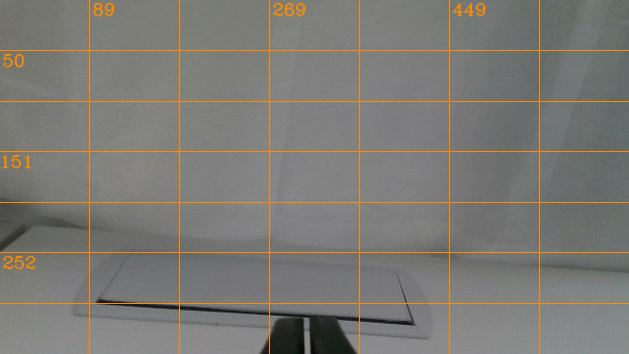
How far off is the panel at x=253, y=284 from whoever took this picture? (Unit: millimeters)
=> 481
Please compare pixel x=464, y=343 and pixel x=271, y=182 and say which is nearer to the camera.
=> pixel x=464, y=343
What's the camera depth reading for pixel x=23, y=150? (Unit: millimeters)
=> 539
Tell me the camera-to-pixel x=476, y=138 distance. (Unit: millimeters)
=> 522
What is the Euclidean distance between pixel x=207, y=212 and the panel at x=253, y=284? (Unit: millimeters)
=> 123
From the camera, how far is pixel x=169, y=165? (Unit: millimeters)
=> 539
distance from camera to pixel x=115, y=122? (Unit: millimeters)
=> 521
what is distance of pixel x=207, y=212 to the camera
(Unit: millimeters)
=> 562
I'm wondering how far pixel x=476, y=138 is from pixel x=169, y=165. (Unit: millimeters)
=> 349
